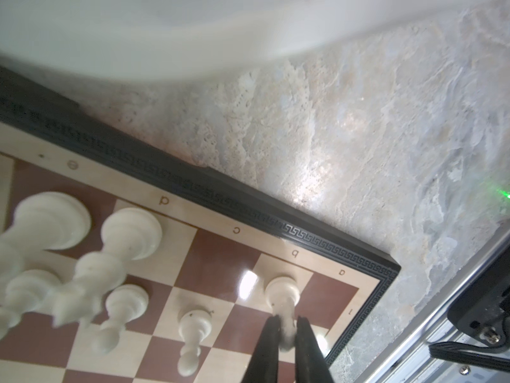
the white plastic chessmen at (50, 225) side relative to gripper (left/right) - left
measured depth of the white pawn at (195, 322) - 10.5 cm
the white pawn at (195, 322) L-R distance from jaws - left by 4.2 cm
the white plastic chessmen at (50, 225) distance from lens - 7.3 cm
